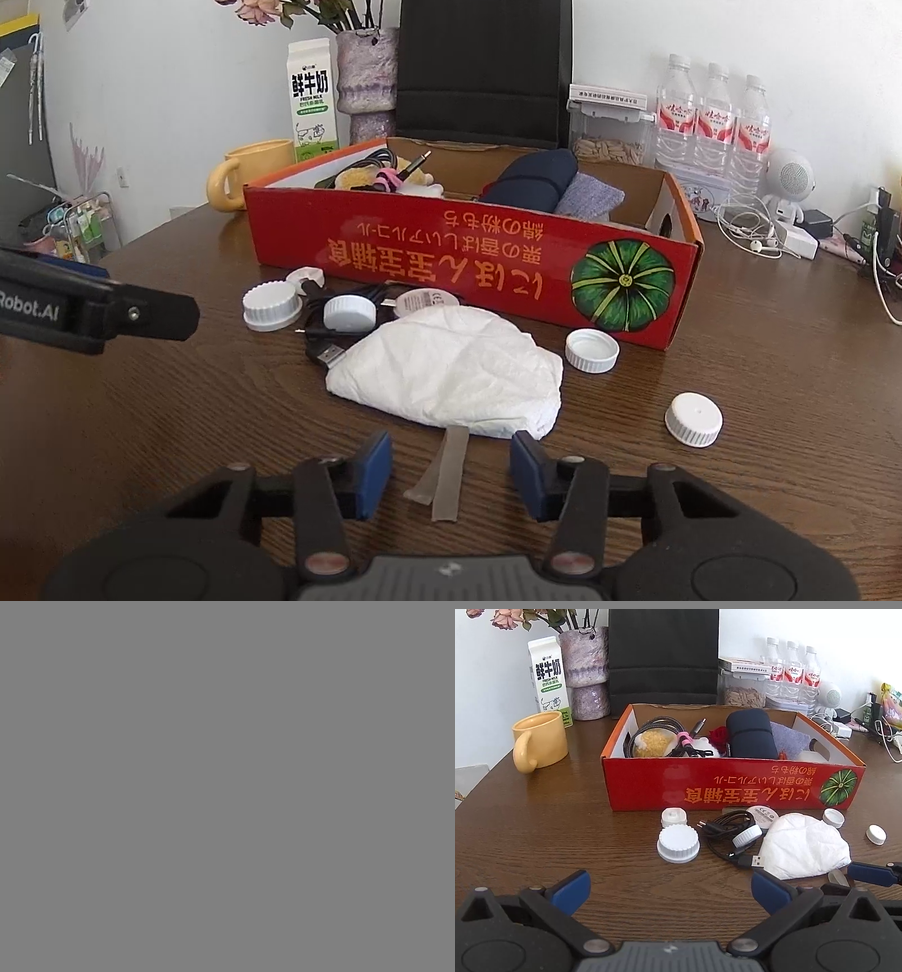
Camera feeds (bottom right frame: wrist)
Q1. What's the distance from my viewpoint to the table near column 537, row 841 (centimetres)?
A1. roughly 24.7 centimetres

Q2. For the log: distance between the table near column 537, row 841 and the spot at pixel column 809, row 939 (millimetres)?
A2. roughly 274 millimetres

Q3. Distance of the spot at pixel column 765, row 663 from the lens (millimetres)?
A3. roughly 590 millimetres

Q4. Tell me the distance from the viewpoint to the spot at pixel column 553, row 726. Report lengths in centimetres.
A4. roughly 37.7 centimetres

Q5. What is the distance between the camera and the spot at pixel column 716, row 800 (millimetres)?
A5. roughly 286 millimetres

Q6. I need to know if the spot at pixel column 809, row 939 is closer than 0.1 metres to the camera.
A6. yep

